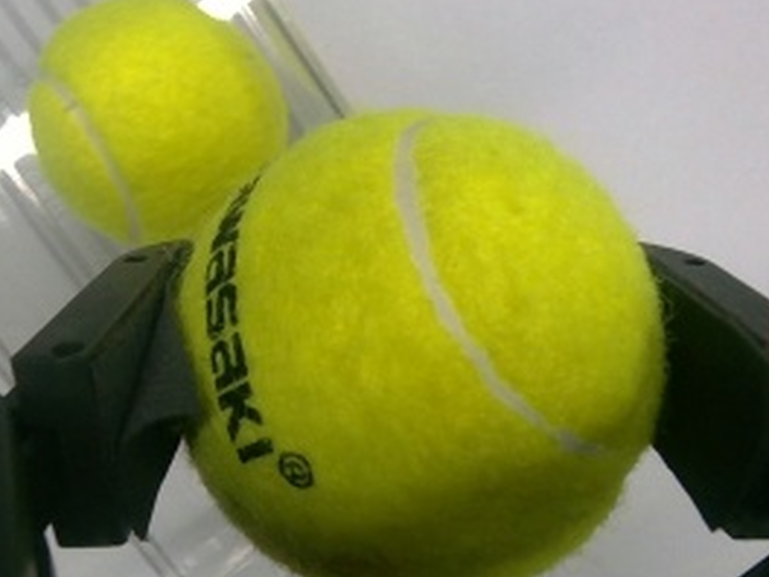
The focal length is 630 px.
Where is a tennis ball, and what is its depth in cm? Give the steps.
Position in the image: (158, 120)
Endpoints: (58, 195), (231, 30)
Apparent size = √((231 - 58)² + (195 - 30)²) = 239 px
Physical size ≈ 6.0 cm
Distance from the camera = focal length · physical size / apparent size = 630 · 6.0 / 239 = 15.8 cm
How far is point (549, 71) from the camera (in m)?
0.221
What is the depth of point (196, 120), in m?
0.148
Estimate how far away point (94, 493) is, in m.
0.072
